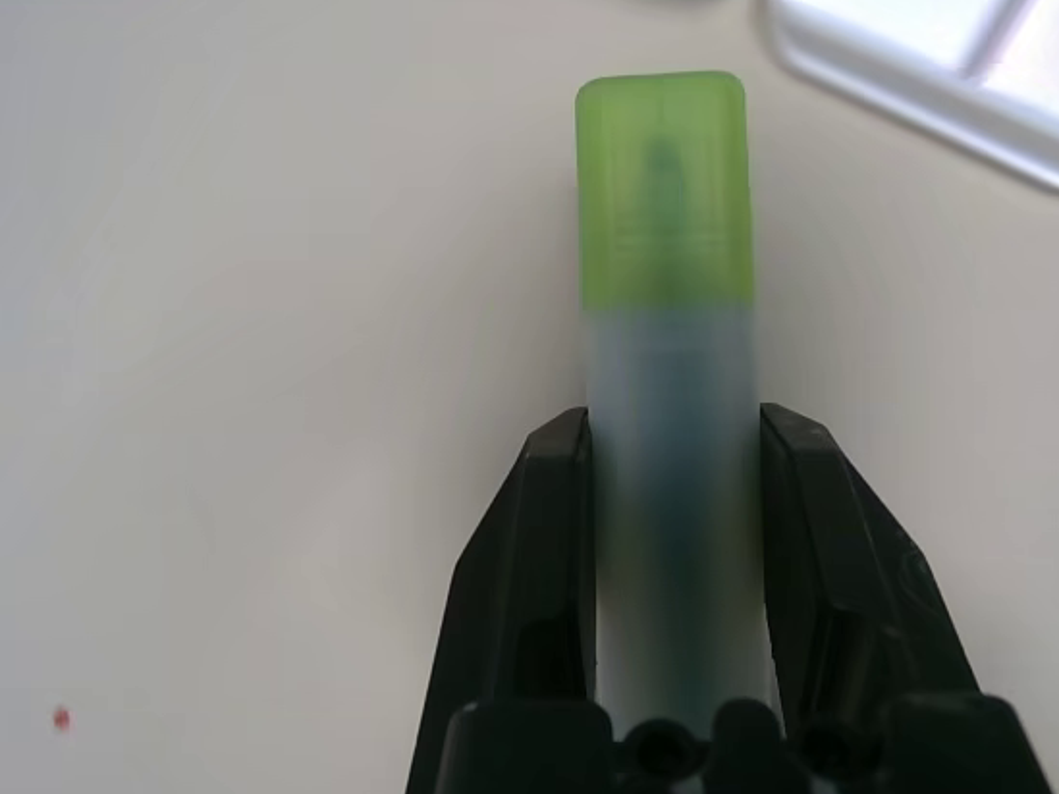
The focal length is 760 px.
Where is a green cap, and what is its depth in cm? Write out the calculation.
Location: (662, 137)
Edge pixels: (659, 76), (668, 305)
Apparent size = √((668 - 659)² + (305 - 76)²) = 229 px
Actual size ≈ 3.2 cm
Distance = focal length · actual size / apparent size = 760 · 3.2 / 229 = 10.6 cm
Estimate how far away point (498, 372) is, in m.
0.16
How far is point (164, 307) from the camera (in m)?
0.18
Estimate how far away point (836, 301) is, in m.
0.15
